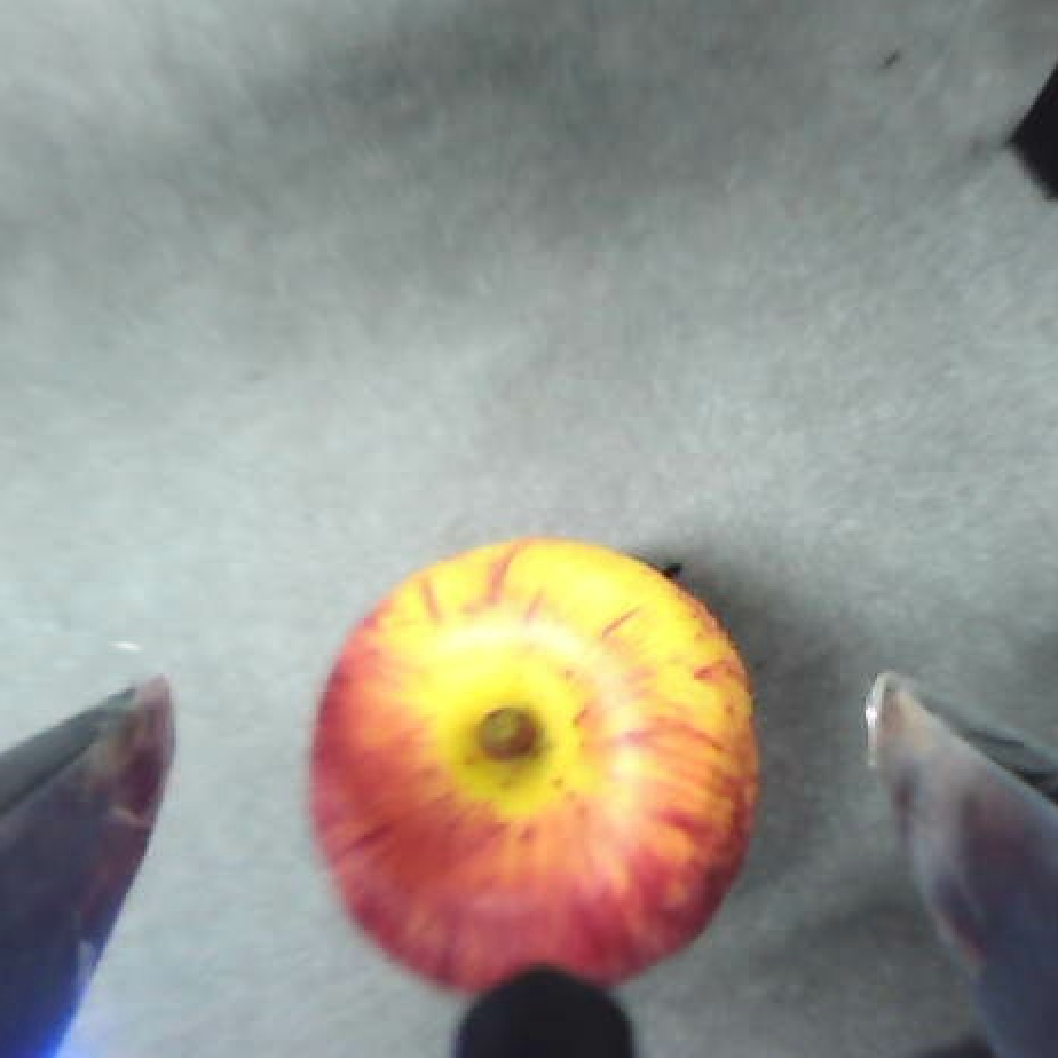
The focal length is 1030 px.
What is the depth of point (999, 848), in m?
0.106
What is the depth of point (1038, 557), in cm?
20.1
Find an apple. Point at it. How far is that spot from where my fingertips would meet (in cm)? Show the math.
Where the fingertips would meet: at (528, 704), depth ≈ 13.4 cm
Apple: at (539, 761), depth ≈ 14.0 cm
Forward = object depth − fingertip depth = 14.0 − 13.4 = 0.6 cm
Right of the fingertips ≈ 0.2 cm
Down from the fingertips ≈ 0.9 cm
Straight-line distance = √(forward² + right² + down²) = √(0.6² + 0.2² + 0.9²) = 1.1 cm
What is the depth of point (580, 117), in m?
0.233
